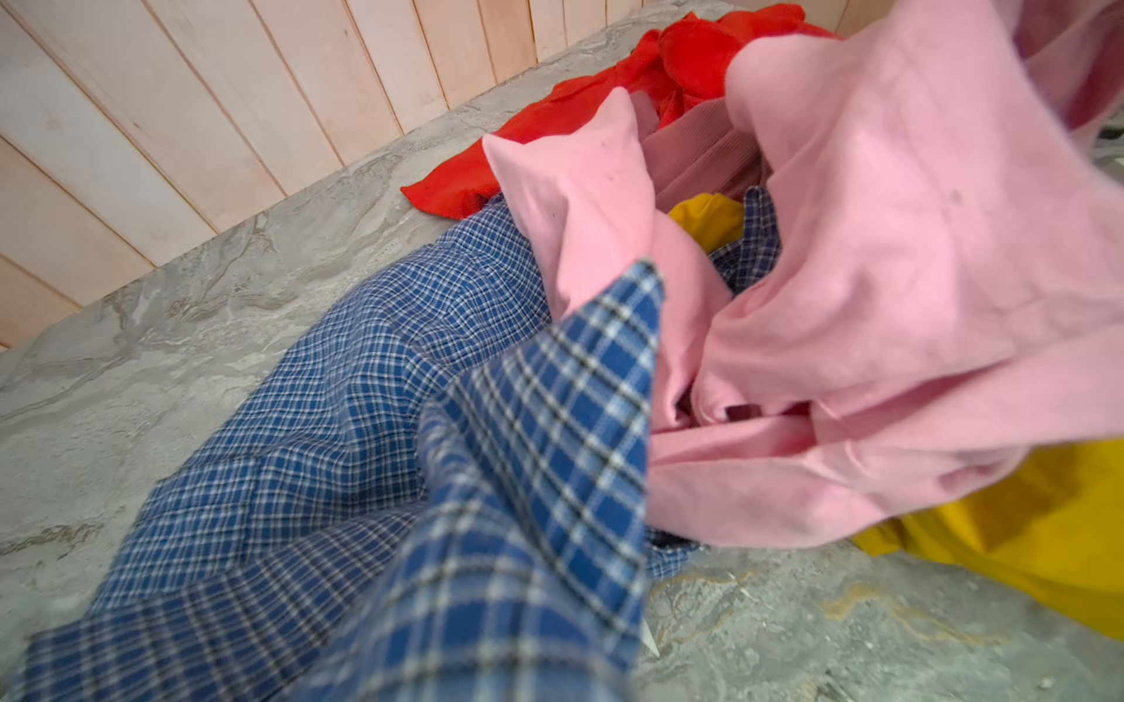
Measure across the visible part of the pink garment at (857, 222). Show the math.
Real size ~ 16.2 cm
Opposite edges: (790, 36), (957, 498)
Apparent size = sqrt((957 - 790)**2 + (498 - 36)**2) = 491 px
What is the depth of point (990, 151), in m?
0.088
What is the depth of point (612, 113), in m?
0.239
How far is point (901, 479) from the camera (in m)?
0.107
